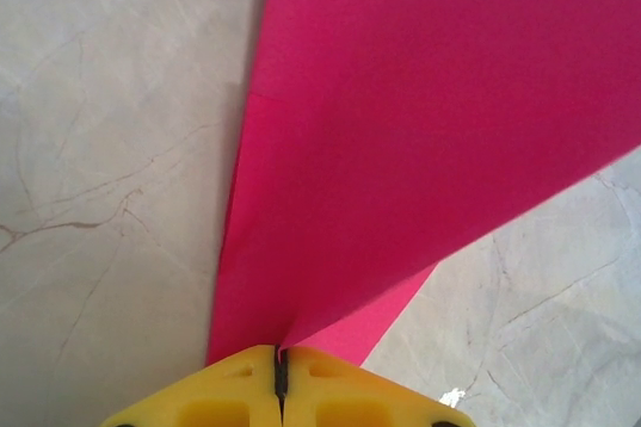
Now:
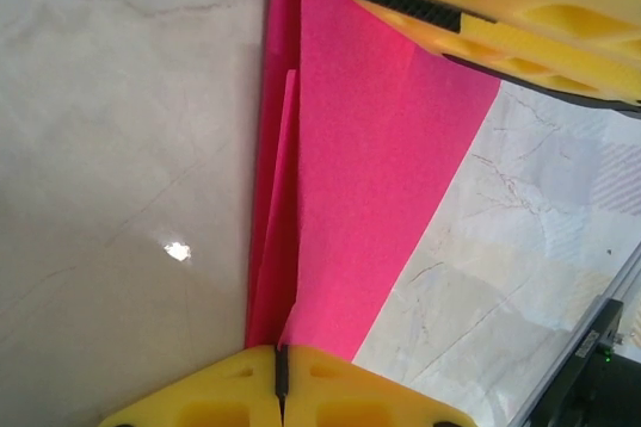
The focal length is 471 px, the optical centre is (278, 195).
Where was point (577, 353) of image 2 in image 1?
out of view
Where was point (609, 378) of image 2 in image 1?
out of view
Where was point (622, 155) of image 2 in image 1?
out of view
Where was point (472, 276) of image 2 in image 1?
[548, 234]
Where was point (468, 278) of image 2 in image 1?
[545, 236]
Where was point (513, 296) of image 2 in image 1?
[602, 273]
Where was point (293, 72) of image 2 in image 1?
moved
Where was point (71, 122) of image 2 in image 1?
[215, 22]
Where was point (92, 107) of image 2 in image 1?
[227, 14]
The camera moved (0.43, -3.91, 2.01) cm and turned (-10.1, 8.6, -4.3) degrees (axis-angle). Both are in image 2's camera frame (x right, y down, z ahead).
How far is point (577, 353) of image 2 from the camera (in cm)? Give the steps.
In image 1: out of view, so can't triangulate
Estimated depth ≈ 34.7 cm
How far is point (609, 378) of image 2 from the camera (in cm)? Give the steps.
In image 1: out of view, so can't triangulate
Estimated depth ≈ 33.4 cm
